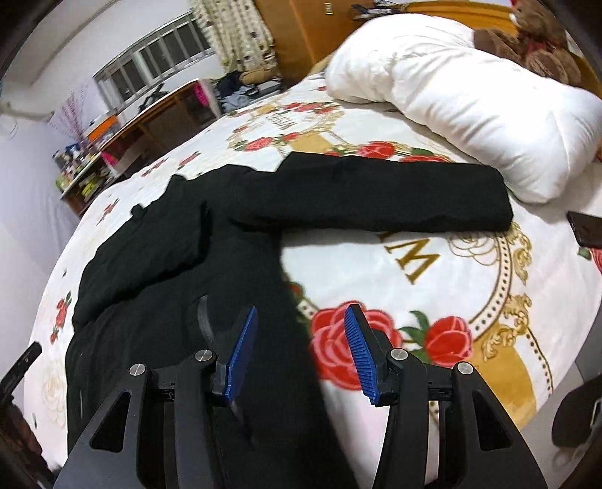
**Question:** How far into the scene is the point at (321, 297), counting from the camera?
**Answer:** The point at (321, 297) sits about 24.9cm away.

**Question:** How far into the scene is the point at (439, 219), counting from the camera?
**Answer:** The point at (439, 219) sits about 23.5cm away.

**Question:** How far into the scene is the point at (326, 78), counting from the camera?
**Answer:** The point at (326, 78) sits about 61.0cm away.

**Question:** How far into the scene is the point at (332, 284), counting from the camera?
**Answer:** The point at (332, 284) sits about 25.7cm away.

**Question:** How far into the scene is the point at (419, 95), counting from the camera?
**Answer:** The point at (419, 95) sits about 32.9cm away.

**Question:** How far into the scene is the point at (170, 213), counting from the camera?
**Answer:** The point at (170, 213) sits about 42.5cm away.

